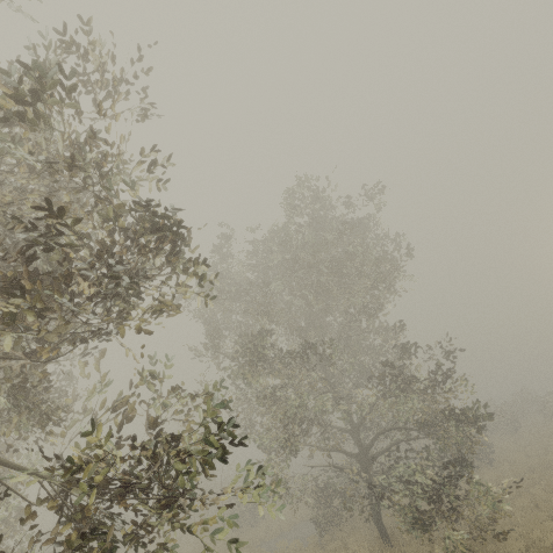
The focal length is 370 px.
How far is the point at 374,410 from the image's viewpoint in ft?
47.0

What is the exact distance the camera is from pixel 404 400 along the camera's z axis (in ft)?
47.4

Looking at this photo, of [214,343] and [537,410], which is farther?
[537,410]

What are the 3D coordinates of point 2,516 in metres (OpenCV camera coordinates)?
(-7.90, 6.90, 10.15)

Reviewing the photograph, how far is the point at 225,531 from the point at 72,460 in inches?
94.4

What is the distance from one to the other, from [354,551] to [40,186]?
1798cm

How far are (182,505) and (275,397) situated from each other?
329 inches

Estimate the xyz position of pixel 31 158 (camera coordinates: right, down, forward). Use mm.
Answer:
(-2628, -1261, 3809)

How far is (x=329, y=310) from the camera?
19018mm

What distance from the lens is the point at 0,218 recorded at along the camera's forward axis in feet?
14.0

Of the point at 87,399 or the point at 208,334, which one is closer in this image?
the point at 87,399

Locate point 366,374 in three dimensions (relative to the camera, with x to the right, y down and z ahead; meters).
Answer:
(4.70, 5.24, 20.17)

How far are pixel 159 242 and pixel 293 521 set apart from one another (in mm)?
26452

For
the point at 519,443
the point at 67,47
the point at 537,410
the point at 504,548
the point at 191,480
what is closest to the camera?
the point at 191,480

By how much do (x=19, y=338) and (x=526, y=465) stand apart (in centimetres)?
2637

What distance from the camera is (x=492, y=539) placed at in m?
13.6

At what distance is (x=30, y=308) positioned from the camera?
167 inches

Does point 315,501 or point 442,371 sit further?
point 315,501

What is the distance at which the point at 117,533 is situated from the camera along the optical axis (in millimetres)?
30858

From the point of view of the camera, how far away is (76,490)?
355cm

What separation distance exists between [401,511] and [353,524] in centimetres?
929

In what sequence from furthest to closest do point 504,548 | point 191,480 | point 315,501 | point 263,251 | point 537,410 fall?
point 537,410
point 315,501
point 263,251
point 504,548
point 191,480

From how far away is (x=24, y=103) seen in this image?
153 inches
